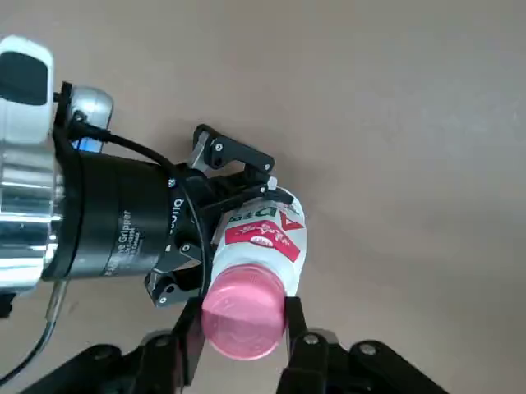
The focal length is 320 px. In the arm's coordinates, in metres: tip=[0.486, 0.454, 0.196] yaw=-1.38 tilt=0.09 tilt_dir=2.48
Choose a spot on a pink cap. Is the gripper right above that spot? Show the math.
Pink cap: at (243, 309)
Where the gripper would land: (246, 309)
Offset right in the picture ~ 0.002 m
Offset up in the picture ~ 0.009 m
Picture right, in the arm's axes = (cos(yaw), sin(yaw)) = (cos(-1.38), sin(-1.38)) = (0.190, -0.982)
Picture up, in the arm's axes = (-sin(yaw), cos(yaw)) = (0.982, 0.190)
Move = offset right * picture right + offset up * picture up = 0.002 * (0.190, -0.982) + 0.009 * (0.982, 0.190) = (0.009, 0.000) m
New position = tip + move = (0.486, 0.454) + (0.009, 0.000) = (0.495, 0.454) m
Length of the move = sqrt(0.009**2 + 0.000**2) = 0.009 m
Lined up (within 0.02 m)? 0.009 < 0.02, so yes
